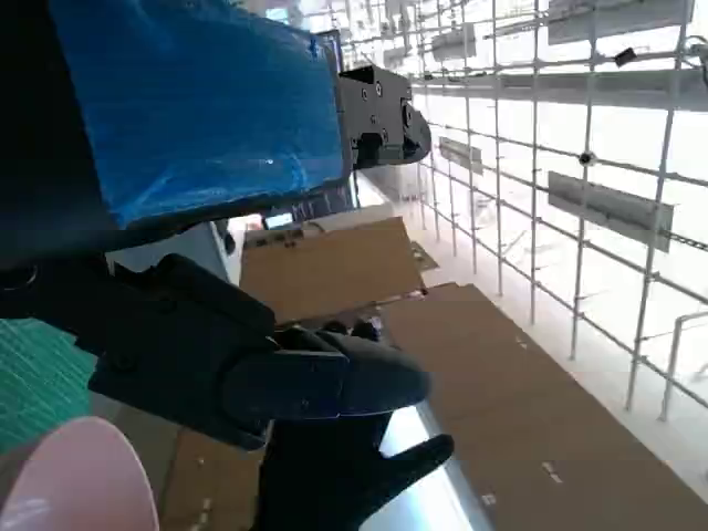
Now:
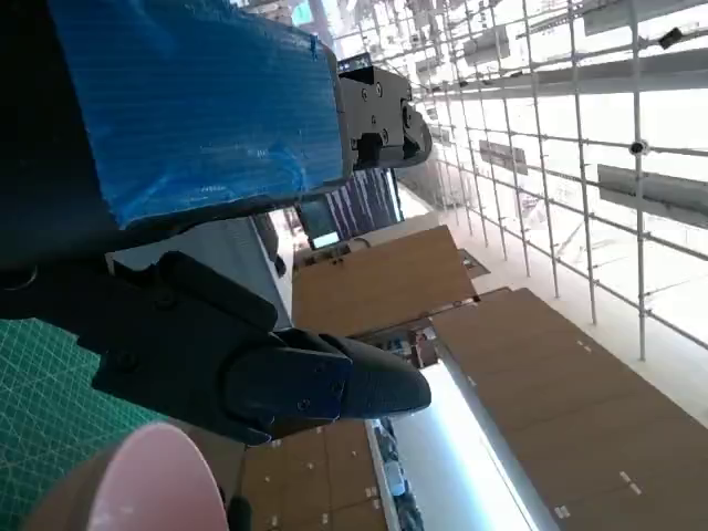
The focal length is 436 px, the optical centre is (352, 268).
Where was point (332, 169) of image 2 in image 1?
on the gripper
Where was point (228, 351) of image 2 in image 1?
on the gripper
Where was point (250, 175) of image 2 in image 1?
on the gripper
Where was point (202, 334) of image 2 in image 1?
on the gripper
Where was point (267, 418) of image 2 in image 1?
on the gripper
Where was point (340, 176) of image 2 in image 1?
on the gripper
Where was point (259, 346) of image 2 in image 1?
on the gripper
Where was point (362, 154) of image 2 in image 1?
on the gripper
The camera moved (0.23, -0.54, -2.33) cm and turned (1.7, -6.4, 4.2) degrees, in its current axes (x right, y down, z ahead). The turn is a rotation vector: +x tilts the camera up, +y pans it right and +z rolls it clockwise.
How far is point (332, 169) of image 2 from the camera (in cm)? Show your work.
Match in image 1: it moves with the camera, so can't triangulate
Depth ~ 7.8 cm
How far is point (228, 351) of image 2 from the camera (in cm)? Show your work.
Match in image 1: it moves with the camera, so can't triangulate
Depth ~ 8.0 cm
